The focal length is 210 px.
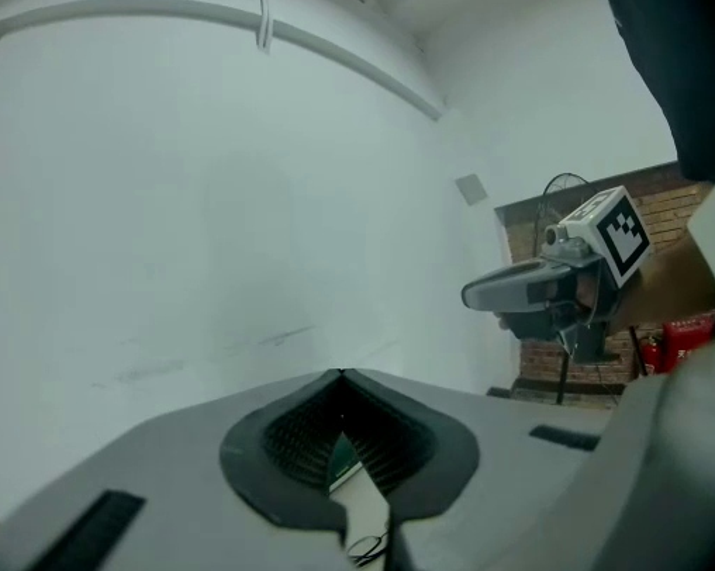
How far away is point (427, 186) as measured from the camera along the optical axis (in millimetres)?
989

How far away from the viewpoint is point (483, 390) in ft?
4.53

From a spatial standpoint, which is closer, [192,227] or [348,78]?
[192,227]

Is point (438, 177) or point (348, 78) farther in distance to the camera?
point (438, 177)

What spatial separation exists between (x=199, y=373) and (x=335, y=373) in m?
0.42

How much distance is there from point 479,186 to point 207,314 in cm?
155.4

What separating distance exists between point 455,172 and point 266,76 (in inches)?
49.31

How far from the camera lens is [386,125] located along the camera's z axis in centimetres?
81.9

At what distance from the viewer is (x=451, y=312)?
1.04 meters

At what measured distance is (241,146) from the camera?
415 millimetres

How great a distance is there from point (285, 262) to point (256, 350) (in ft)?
0.72

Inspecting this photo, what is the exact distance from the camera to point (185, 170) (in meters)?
0.33

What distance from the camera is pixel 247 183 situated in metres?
0.43

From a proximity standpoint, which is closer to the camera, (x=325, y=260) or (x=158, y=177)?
(x=158, y=177)

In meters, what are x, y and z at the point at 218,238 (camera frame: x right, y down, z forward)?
(-0.295, -0.098, 0.390)

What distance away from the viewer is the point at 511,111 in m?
1.01

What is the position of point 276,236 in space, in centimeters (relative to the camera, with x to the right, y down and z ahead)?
(-19.5, -11.6, 47.9)

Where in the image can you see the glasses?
(369,549)
